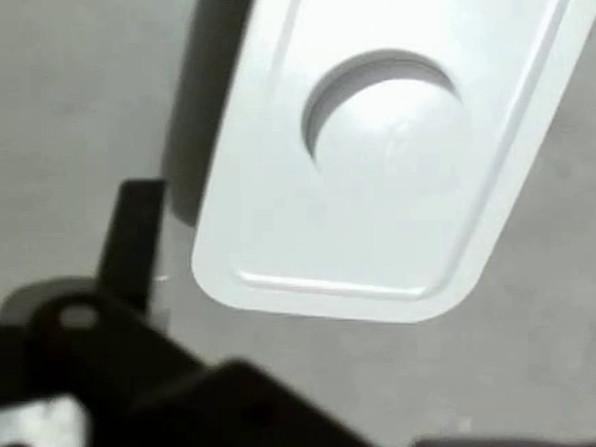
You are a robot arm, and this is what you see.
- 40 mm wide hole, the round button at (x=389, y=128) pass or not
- No
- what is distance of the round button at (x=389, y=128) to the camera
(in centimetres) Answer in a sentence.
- The round button at (x=389, y=128) has a depth from the camera of 31.6 cm.
